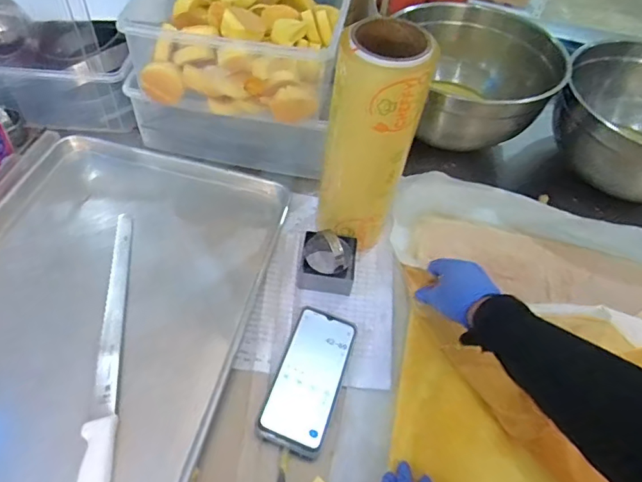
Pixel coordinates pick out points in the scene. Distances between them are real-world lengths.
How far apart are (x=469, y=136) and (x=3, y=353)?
73.5 cm

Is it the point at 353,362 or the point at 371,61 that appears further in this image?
the point at 353,362

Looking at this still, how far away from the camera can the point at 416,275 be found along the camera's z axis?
65.3cm

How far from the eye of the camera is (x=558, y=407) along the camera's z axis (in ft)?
1.437

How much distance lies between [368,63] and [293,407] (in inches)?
15.00

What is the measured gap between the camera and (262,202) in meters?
0.716

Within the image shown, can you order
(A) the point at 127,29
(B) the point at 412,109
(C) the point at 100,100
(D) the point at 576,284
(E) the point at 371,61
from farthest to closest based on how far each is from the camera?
(C) the point at 100,100 → (D) the point at 576,284 → (A) the point at 127,29 → (B) the point at 412,109 → (E) the point at 371,61

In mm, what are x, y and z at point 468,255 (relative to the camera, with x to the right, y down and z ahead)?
(198, 18, 686)

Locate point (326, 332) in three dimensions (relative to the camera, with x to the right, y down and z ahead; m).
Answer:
(0.005, 0.112, 0.623)

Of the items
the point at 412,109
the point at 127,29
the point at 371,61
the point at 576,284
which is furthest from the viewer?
the point at 576,284

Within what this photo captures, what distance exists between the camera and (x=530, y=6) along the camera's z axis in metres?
2.070

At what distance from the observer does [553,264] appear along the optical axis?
2.261 feet

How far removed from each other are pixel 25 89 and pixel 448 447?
2.618ft

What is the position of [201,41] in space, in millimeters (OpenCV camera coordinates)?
(-155, -259, 612)

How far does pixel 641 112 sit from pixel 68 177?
91.2 cm

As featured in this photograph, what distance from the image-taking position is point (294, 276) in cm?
64.9

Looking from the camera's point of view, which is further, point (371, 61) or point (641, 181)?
point (641, 181)

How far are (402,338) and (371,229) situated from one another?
148 millimetres

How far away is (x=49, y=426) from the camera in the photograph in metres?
0.620

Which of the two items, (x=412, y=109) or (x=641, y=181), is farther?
(x=641, y=181)

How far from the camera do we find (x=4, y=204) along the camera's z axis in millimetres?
694

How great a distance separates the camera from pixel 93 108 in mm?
778

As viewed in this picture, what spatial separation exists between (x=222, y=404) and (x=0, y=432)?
0.296 metres
